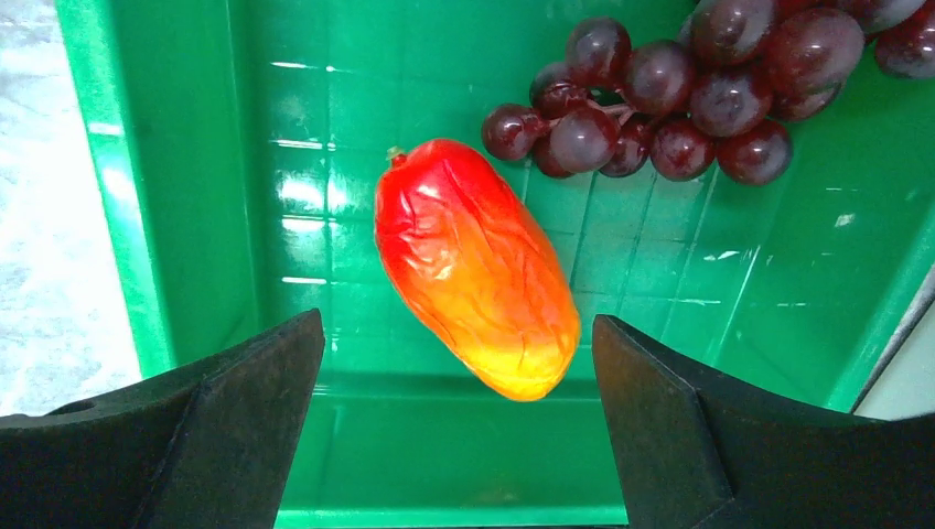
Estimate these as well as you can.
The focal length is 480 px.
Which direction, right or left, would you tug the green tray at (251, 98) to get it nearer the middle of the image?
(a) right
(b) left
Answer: a
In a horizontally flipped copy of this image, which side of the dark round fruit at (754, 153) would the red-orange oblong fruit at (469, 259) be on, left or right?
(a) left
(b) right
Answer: b
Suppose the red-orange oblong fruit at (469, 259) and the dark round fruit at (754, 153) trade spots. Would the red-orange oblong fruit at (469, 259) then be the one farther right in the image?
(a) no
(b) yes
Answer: b
